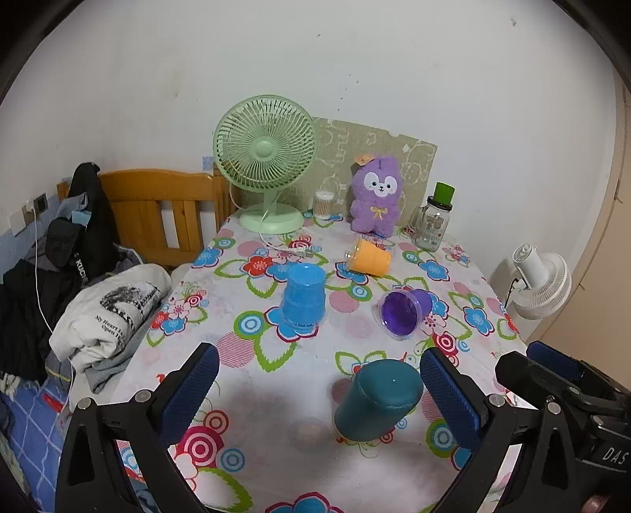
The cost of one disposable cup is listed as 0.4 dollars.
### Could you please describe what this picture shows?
The picture shows black robotic grippers in front of a table with a floral cloth, on which stand several coloured cups, a green fan, a purple plush toy and a clear bottle, with a wooden headboard and a pile of clothing to the left.

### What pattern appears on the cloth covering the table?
The cloth bears a pattern of colourful flowers, green leaves and circles on a white ground.

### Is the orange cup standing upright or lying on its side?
The orange cup is lying on its side.

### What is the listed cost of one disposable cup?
0.4 dollars

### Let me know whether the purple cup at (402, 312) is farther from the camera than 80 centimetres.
no

